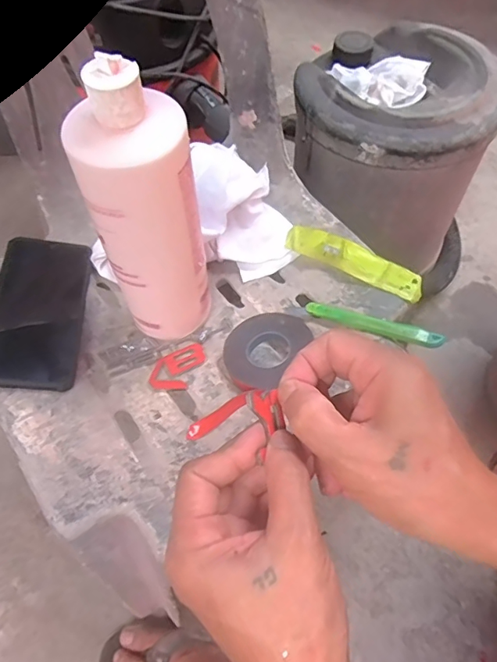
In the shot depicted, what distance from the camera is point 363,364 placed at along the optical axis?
24.7 cm

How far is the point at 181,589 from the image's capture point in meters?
0.23

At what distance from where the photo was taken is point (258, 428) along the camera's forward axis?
0.869 feet

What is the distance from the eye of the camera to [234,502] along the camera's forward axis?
270mm

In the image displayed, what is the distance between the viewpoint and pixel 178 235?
1.173 feet

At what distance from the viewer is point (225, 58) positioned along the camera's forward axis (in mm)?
485

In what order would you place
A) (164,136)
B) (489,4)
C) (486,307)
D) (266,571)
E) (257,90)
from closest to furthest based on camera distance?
(266,571), (164,136), (257,90), (486,307), (489,4)

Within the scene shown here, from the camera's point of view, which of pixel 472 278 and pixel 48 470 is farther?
pixel 472 278

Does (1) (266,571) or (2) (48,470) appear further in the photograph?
(2) (48,470)

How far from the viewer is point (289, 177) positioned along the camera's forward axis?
531 millimetres

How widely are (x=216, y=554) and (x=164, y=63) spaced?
2.301 ft

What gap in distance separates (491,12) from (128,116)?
1.55 metres

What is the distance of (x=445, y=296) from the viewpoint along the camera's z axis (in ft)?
3.01

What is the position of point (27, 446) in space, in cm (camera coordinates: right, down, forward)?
(-17.6, 9.3, 38.6)

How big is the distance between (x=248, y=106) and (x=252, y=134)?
0.03m

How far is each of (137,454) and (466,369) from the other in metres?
0.67

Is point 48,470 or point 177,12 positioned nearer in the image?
point 48,470

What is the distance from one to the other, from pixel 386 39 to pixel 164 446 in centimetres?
69.7

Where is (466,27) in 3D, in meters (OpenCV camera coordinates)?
(0.633, -0.880, 1.400)

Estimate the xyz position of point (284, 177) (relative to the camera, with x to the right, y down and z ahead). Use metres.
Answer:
(0.040, -0.169, 0.532)

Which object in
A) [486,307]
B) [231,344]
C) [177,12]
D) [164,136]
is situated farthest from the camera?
[486,307]

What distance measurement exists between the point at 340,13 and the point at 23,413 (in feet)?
5.01

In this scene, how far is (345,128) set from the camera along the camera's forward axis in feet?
2.04
